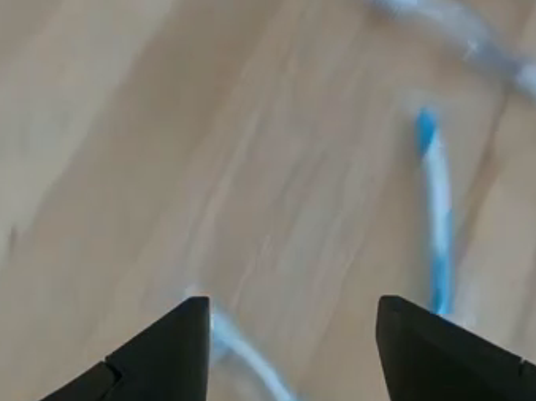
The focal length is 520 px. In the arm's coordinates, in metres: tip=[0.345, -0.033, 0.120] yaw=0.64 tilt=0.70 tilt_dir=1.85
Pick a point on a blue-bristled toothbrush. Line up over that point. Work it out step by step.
Blue-bristled toothbrush: pixel (230, 344)
Where the gripper would land: (188, 348)
Error right in the picture ≈ 0.018 m
Error up in the picture ≈ 0.001 m
Picture right, in the arm's axes = (cos(yaw), sin(yaw)) = (cos(0.64), sin(0.64)) = (0.802, 0.597)
Picture up, in the arm's axes = (-sin(yaw), cos(yaw)) = (-0.597, 0.802)
Move = error right × picture right + error up × picture up = 0.018 × (0.802, 0.597) + 0.001 × (-0.597, 0.802) = (0.014, 0.012) m
New position = tip + move = (0.345, -0.033) + (0.014, 0.012) = (0.359, -0.021) m
Length of the move = √(0.014² + 0.012²) = 0.018 m
Lined up before the move (within 0.02 m)? 0.018 < 0.02, so yes
